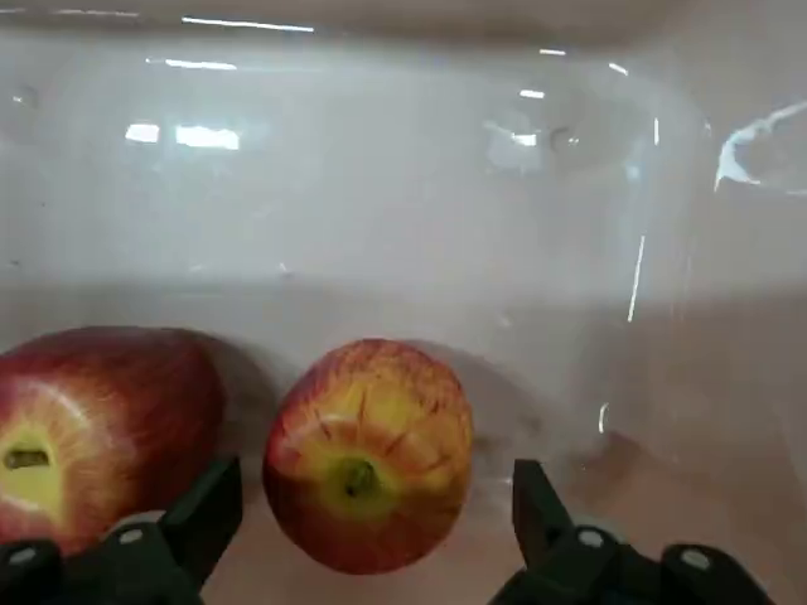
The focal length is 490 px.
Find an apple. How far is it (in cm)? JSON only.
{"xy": [368, 456], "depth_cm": 13.9}
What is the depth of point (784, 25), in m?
0.134
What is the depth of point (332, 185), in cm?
18.7
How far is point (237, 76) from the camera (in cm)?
18.1
